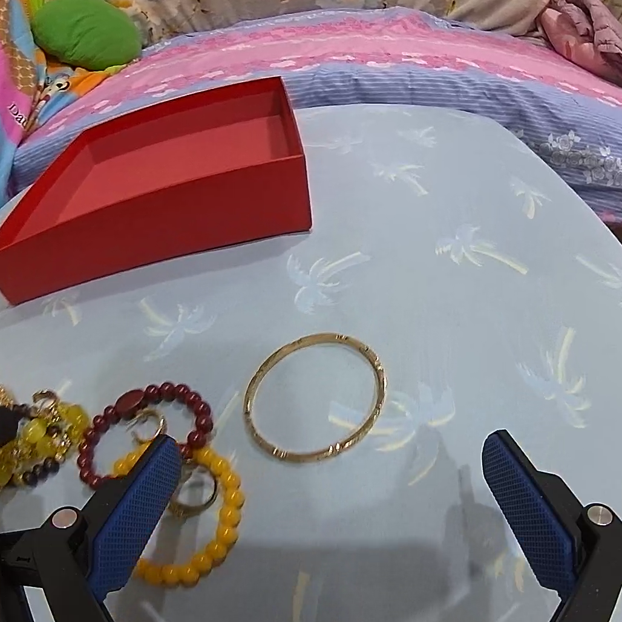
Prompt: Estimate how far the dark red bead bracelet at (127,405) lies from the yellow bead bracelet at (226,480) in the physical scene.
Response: 62 mm

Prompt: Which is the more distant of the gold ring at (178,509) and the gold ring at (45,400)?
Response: the gold ring at (45,400)

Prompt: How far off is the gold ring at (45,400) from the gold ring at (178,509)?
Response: 106 mm

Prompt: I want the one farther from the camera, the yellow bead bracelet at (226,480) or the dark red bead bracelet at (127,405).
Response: the dark red bead bracelet

